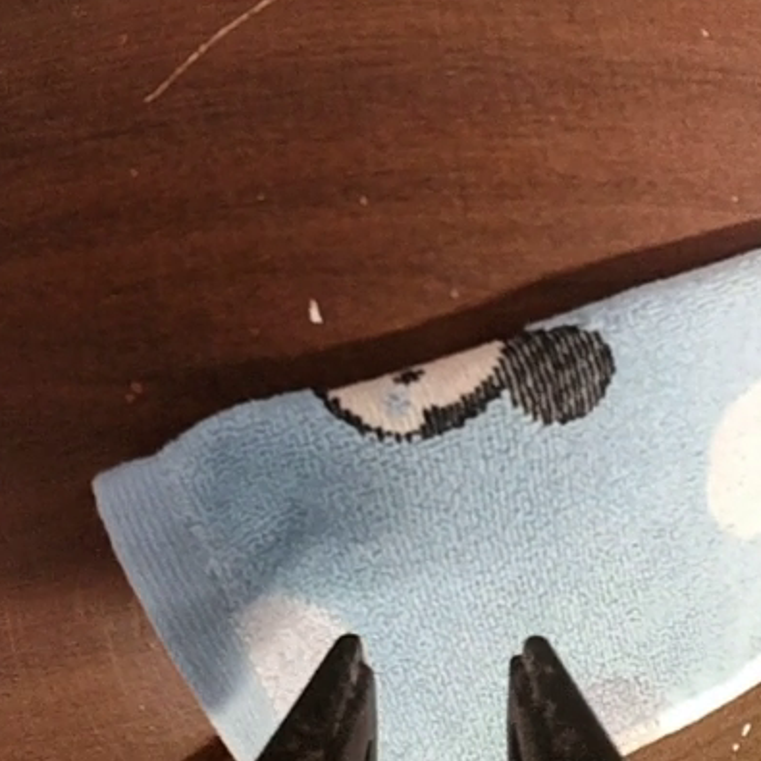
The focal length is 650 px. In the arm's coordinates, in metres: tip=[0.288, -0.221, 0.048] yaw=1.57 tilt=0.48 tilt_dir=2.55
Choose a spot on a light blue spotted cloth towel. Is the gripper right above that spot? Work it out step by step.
Light blue spotted cloth towel: at (673, 482)
Going straight down, the gripper lands at: (397, 586)
Offset right in the picture ≈ 0.067 m
Offset up in the picture ≈ 0.016 m
Picture right, in the arm's axes = (cos(yaw), sin(yaw)) = (cos(1.57), sin(1.57)) = (0.001, 1.000)
Picture up, in the arm's axes = (-sin(yaw), cos(yaw)) = (-1.000, 0.001)
Move = offset right × picture right + offset up × picture up = 0.067 × (0.001, 1.000) + 0.016 × (-1.000, 0.001) = (-0.016, 0.067) m
Target = tip + move = (0.288, -0.221) + (-0.016, 0.067) = (0.272, -0.154) m
Distance to move = √((-0.016)² + 0.067²) = 0.069 m
Lined up (within 0.02 m)? 0.069 ≥ 0.02, so no
